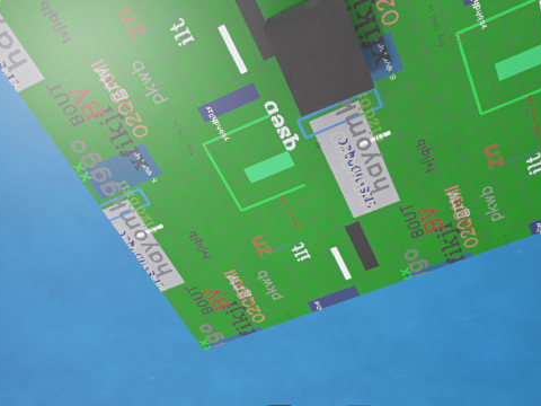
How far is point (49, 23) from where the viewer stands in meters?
0.355

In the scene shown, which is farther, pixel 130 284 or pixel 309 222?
pixel 130 284

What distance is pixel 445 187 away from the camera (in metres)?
0.397

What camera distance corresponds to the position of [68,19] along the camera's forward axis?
35.3 centimetres

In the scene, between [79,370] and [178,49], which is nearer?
[178,49]

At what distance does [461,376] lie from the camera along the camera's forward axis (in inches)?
19.24

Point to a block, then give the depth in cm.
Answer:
[318, 54], 32.2 cm

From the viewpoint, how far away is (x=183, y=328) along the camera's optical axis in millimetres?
476

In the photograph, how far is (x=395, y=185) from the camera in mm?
398

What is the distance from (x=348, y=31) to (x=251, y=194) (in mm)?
145

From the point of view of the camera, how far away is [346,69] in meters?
0.326

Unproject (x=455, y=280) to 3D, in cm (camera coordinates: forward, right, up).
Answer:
(43.8, 15.1, -6.3)

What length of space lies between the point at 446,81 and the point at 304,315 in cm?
22.3

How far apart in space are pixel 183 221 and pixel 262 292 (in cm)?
9.0

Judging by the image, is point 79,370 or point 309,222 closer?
point 309,222

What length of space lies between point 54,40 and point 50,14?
0.016 m

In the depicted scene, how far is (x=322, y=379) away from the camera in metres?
0.498

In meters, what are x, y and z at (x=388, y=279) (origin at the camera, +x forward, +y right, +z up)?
(0.439, 0.096, -0.062)
